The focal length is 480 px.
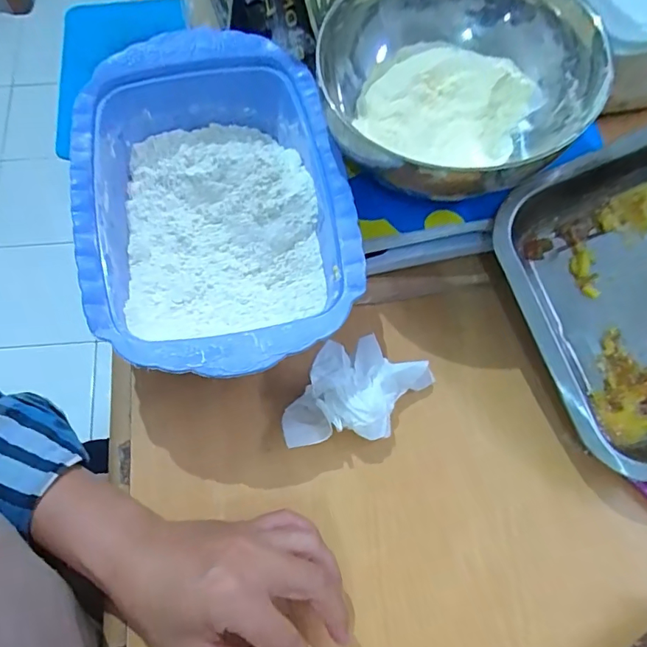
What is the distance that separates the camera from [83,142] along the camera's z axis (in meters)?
0.34

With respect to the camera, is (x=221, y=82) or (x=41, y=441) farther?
(x=221, y=82)

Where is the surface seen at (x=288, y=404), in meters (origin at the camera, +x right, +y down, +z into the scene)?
(-0.025, 0.058, 0.325)

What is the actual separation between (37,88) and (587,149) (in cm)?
161.6

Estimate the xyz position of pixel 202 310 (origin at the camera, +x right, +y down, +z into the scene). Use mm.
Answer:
(-86, -7, 332)

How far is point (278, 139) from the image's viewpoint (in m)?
0.42

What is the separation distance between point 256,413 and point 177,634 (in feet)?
0.49

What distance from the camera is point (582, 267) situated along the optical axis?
1.192ft

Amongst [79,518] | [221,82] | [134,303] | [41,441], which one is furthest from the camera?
[221,82]

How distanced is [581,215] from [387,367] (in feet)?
0.56

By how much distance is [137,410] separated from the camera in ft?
1.05

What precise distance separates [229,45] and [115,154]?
0.12m

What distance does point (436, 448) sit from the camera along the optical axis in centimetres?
33.3

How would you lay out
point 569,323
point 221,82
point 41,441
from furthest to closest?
point 221,82 > point 569,323 > point 41,441

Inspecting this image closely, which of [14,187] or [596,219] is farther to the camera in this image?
[14,187]

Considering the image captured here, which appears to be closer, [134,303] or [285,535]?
[285,535]

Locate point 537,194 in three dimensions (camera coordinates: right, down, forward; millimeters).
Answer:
(137, -79, 353)

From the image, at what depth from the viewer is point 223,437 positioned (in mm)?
318

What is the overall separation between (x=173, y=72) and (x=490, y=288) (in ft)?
0.95

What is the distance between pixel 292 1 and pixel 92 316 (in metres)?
0.29

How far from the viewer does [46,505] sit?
249 millimetres

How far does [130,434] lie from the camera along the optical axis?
0.31 meters

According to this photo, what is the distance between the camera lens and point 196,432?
319 mm
